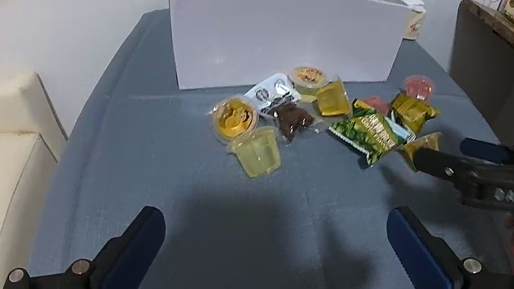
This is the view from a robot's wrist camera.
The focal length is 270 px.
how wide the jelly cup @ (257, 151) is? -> The jelly cup @ (257, 151): about 3.5 centimeters.
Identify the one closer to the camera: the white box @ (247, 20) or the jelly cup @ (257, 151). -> The nearer one is the jelly cup.
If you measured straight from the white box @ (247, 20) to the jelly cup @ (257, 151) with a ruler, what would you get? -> Approximately 13.5 centimeters.
